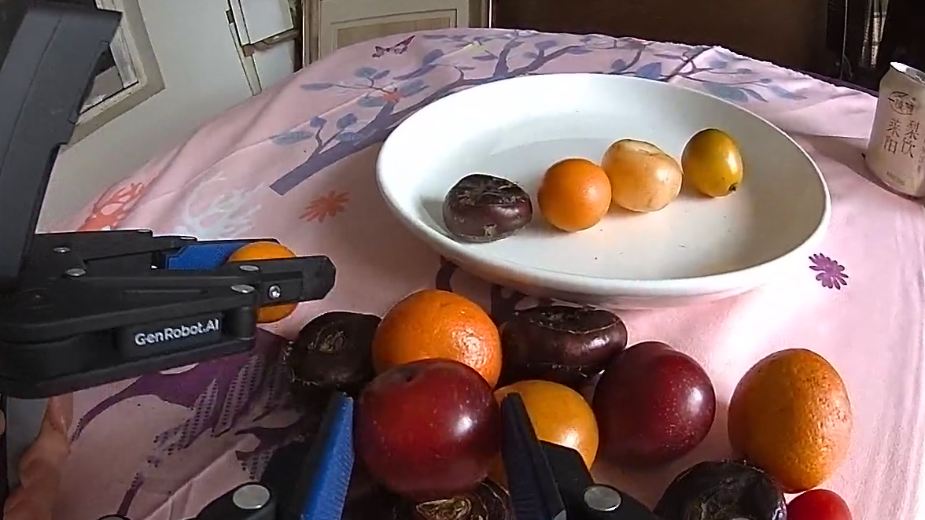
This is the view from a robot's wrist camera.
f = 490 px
The estimated width of the dark fruit @ x=484, y=208 is 4.2cm.
Relative to the camera, the white plate sits at a depth of 20.9cm.
The camera sees the dark fruit @ x=484, y=208 at a depth of 21.9cm.
